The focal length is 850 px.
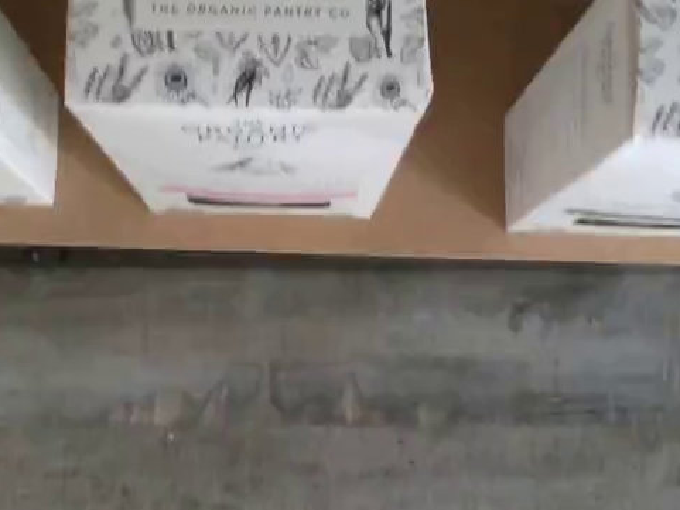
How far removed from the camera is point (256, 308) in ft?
1.716

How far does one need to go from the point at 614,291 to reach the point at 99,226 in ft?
1.038

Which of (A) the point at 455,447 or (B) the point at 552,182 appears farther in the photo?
(A) the point at 455,447

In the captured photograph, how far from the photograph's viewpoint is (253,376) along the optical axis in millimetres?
515

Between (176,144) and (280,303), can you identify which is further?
(280,303)

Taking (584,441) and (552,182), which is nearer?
(552,182)

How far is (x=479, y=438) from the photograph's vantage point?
518mm

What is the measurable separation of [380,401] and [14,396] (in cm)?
21.7

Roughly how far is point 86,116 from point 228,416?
262 mm

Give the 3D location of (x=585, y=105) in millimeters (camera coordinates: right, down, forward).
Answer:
(96, -59, 335)

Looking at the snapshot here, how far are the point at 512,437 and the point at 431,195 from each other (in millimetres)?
161

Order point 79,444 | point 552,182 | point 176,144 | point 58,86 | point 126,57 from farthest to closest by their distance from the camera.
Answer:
point 79,444 > point 58,86 > point 552,182 > point 176,144 > point 126,57

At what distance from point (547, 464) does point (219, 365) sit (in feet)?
0.679

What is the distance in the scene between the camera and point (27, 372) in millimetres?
506

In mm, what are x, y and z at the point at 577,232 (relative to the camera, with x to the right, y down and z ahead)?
(128, -12, 460)

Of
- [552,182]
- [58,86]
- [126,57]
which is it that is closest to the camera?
[126,57]

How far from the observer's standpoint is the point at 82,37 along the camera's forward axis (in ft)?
0.921

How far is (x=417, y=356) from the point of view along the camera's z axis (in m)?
0.525

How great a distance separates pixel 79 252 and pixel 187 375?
10.0 centimetres

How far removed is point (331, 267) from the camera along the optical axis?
20.90 inches

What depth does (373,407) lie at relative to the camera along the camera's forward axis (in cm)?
51.7

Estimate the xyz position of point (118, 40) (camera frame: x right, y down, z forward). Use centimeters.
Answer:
(-7.3, -7.1, 28.1)

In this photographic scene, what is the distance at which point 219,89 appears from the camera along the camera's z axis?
0.282 meters
